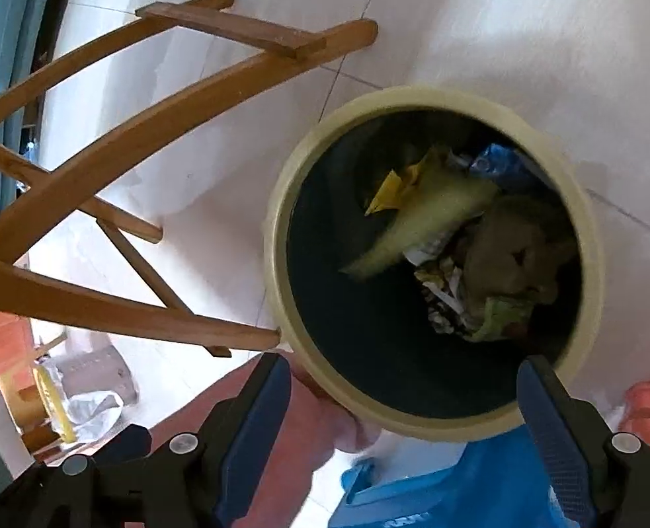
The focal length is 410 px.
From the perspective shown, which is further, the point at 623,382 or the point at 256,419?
the point at 623,382

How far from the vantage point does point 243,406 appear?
0.305ft

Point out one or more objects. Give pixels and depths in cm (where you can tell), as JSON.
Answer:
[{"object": "blue plastic stool", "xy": [439, 503], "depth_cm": 42.2}, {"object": "yellow-green wrapper", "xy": [426, 219]}]

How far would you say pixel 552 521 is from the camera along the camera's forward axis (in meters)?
0.343

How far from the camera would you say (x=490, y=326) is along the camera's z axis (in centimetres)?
34.5

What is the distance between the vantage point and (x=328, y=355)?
0.321 m

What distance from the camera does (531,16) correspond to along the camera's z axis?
0.365m

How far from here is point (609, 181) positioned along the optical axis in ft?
1.179

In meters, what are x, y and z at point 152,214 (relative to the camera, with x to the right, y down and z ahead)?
(-0.403, -0.111, 0.878)

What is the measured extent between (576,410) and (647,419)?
0.402 metres

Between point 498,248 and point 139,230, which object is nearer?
point 498,248

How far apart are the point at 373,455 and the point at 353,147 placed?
22.61 inches

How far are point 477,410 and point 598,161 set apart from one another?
298 millimetres

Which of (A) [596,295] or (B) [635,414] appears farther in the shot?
(B) [635,414]

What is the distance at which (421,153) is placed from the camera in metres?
0.329

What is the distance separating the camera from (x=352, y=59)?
1.689 feet

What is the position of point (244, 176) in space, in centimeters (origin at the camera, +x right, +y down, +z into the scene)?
(-14.0, -14.8, 67.7)

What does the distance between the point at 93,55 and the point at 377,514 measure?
80.9 centimetres
